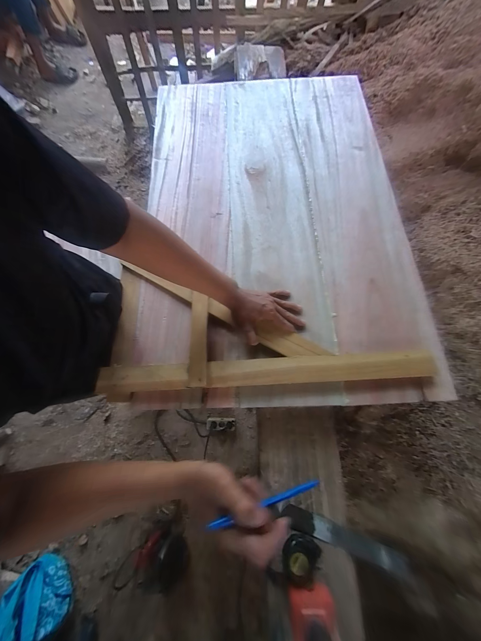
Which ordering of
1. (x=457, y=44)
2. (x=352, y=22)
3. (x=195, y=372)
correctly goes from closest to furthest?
(x=195, y=372), (x=457, y=44), (x=352, y=22)

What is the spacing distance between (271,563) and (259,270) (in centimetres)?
63.5

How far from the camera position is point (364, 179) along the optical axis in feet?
2.159

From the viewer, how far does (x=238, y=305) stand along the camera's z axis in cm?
48.8

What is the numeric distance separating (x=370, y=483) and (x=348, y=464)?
70mm

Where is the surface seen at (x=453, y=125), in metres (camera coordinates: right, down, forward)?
(0.645, -0.589, 0.677)

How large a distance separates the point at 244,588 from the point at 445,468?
1145 mm

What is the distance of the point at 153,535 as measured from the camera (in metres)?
1.060

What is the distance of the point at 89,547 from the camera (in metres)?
1.106

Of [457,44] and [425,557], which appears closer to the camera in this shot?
[425,557]

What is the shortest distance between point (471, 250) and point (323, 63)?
109.8 centimetres

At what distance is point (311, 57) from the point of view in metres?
1.061

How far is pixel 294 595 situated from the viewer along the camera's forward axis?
0.415 m

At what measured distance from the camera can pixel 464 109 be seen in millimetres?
660

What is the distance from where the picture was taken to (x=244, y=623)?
1005 millimetres

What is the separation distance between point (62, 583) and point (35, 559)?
17.2 cm

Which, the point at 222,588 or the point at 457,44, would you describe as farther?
the point at 222,588

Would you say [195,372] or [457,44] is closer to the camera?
[195,372]

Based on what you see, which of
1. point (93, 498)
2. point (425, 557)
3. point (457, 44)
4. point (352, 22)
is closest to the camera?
point (93, 498)

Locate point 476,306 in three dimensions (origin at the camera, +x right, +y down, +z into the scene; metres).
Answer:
(0.632, -0.038, 0.599)

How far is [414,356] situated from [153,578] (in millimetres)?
1413

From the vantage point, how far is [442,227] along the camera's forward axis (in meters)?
0.684

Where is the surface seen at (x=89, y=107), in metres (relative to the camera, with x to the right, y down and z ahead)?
(-1.239, -1.753, 1.842)
